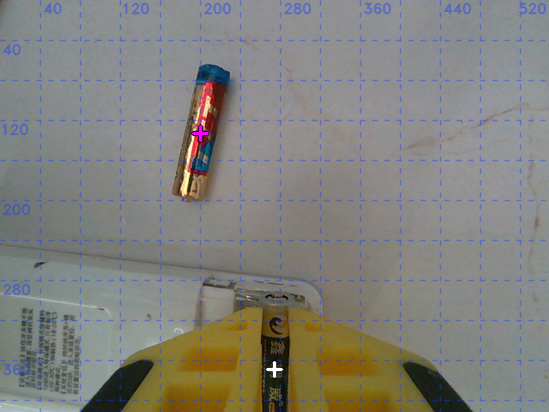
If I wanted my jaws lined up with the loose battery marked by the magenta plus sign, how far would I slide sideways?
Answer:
Left by 1.0 in.
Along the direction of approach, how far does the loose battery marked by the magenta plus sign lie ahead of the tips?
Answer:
1.4 in.
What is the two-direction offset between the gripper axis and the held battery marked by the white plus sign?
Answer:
Left by 0.0 in, then down by 0.2 in.
